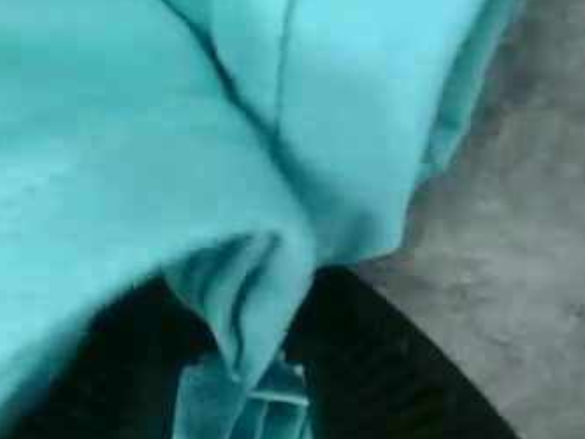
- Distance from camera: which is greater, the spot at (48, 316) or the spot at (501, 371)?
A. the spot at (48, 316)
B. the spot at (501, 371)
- B
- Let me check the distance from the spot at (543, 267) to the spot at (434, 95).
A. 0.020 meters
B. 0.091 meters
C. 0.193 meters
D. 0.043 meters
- D
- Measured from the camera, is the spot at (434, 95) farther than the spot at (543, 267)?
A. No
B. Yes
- A
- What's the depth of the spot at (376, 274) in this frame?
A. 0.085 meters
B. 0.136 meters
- B
